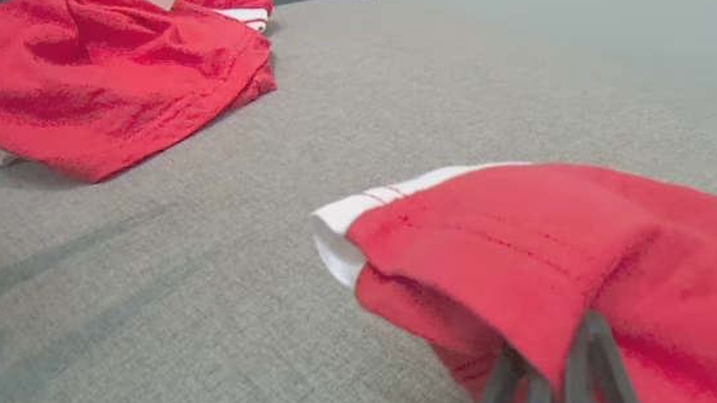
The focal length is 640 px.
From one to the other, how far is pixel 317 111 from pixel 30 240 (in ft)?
0.485

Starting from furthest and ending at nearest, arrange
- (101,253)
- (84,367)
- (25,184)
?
(25,184), (101,253), (84,367)

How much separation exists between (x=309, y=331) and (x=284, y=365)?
1.5 cm

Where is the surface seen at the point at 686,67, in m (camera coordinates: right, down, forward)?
(0.359, -0.156, 0.672)

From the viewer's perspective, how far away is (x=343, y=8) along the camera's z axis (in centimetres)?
59.2

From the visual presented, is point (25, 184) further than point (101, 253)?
Yes

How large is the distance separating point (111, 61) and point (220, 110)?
6.8cm

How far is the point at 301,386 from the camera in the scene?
215mm

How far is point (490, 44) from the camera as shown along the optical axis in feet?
1.556

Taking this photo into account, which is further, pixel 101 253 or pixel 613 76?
pixel 613 76

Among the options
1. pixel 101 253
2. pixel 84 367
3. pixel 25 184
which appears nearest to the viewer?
pixel 84 367

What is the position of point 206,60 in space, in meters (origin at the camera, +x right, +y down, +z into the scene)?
(-0.082, -0.078, 0.414)

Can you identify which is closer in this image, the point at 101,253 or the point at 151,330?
the point at 151,330

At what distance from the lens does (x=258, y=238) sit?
28.9 centimetres

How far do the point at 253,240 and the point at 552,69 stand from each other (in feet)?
0.755

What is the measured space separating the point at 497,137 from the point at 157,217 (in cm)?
16.1

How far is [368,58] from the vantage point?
46.1 cm

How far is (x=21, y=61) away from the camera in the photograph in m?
0.373

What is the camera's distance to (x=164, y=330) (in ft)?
0.838

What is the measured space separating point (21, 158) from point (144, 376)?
203 millimetres

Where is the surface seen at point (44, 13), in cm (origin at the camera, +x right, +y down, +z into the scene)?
(-15.6, -9.5, 39.9)

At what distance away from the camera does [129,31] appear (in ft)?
1.392

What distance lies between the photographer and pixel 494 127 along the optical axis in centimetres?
33.9
